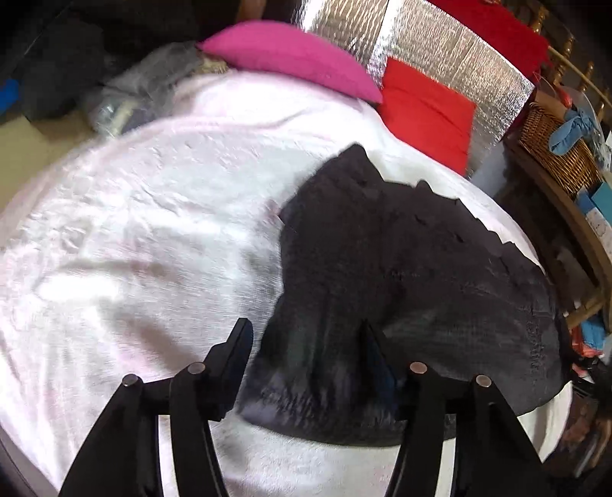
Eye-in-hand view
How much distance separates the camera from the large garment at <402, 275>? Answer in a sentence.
It's about 6.1 inches away.
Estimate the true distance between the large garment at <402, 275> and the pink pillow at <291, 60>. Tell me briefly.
18.3 inches
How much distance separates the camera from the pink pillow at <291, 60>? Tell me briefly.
About 13.5 inches.
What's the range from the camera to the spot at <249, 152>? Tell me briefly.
Looks like 12.0 inches.
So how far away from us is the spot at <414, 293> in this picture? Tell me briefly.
Estimated at 5.7 inches.
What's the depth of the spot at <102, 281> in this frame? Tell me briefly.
About 5.7 inches.
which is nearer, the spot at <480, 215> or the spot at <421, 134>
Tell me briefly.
Closer: the spot at <480, 215>
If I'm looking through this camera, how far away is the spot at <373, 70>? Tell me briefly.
Estimated at 25.3 inches.
